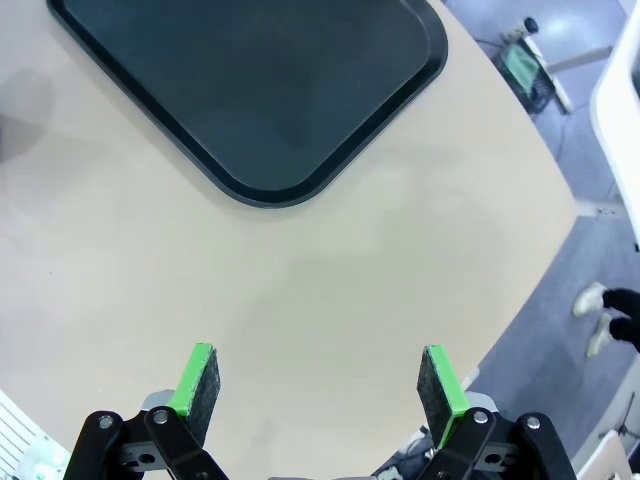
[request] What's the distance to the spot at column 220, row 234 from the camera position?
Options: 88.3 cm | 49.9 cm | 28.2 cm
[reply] 28.2 cm
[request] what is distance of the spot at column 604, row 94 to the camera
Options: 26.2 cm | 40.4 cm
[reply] 40.4 cm
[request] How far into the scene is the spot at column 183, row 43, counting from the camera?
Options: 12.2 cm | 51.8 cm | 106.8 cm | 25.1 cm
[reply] 25.1 cm
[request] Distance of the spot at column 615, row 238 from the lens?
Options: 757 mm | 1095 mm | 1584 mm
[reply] 1584 mm
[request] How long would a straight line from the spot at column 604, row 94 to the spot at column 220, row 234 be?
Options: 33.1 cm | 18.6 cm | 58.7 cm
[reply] 58.7 cm
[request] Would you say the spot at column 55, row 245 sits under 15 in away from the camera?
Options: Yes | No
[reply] Yes
